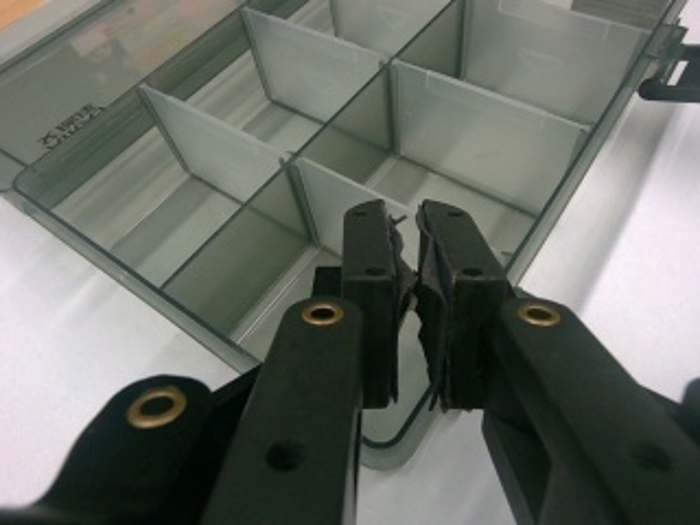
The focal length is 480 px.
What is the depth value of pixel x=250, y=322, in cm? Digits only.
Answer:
15
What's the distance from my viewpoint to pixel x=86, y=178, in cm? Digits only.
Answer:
16
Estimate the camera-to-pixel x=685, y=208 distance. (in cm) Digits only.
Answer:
15
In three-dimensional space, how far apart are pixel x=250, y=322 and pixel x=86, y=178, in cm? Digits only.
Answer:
7
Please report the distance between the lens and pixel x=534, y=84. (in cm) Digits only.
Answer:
18
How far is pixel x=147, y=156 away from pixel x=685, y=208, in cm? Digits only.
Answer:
20
